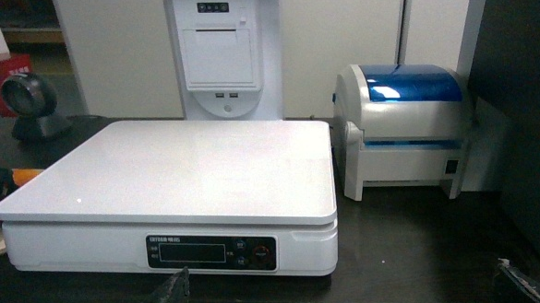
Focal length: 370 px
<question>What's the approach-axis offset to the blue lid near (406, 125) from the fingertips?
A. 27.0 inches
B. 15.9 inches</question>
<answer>B.</answer>
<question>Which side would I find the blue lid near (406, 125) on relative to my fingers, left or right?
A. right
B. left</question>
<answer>A.</answer>
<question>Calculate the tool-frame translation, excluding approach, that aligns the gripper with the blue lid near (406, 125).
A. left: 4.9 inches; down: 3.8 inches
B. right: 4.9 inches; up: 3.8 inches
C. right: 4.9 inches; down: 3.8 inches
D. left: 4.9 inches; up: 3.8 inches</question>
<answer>C.</answer>
